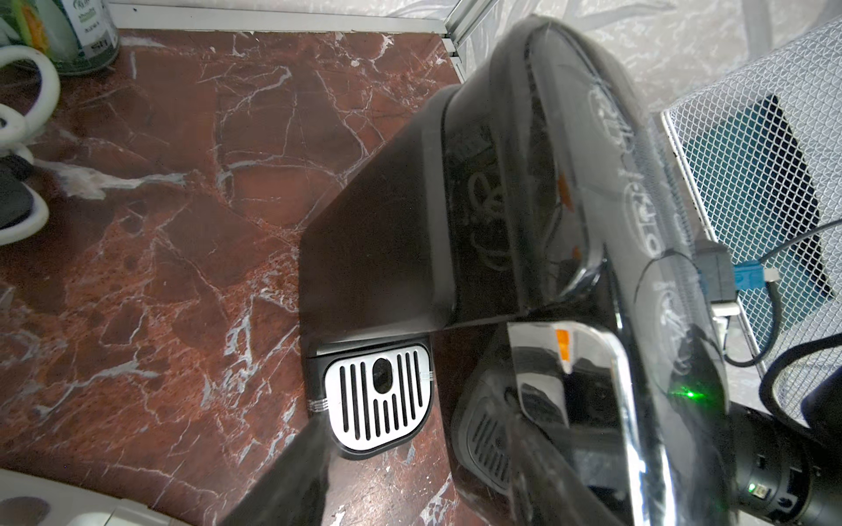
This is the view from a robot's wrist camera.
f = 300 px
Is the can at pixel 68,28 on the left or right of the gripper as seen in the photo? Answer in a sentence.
Compared with the jaws, the can at pixel 68,28 is off to the left.
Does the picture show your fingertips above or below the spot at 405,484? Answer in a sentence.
In the picture, the fingertips are above the spot at 405,484.
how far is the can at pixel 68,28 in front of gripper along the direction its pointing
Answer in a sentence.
Looking down the gripper's axis, the fingertips are behind the can at pixel 68,28 by 157 mm.
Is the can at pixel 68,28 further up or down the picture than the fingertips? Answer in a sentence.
The can at pixel 68,28 is further up in the picture.
